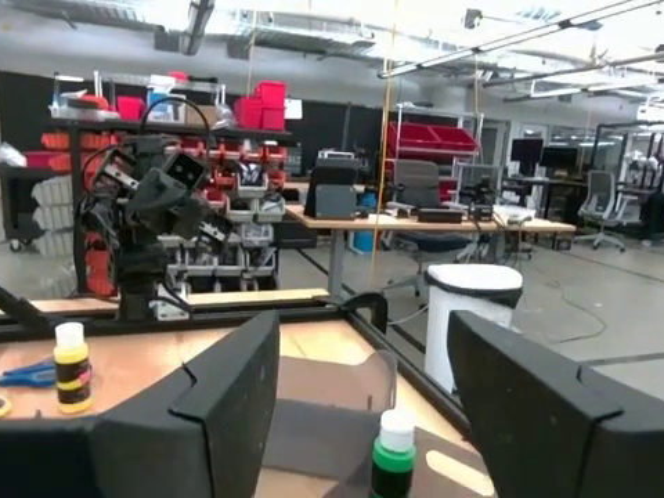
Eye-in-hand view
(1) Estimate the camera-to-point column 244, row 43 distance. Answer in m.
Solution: ~4.93 m
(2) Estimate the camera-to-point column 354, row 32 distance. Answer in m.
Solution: ~4.81 m
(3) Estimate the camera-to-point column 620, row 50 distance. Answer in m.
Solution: ~5.03 m
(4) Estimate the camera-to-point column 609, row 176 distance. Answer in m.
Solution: ~5.43 m
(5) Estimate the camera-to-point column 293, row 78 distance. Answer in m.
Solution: ~5.09 m
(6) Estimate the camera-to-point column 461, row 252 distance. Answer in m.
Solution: ~3.39 m
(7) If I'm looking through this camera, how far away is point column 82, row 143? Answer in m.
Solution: ~2.31 m
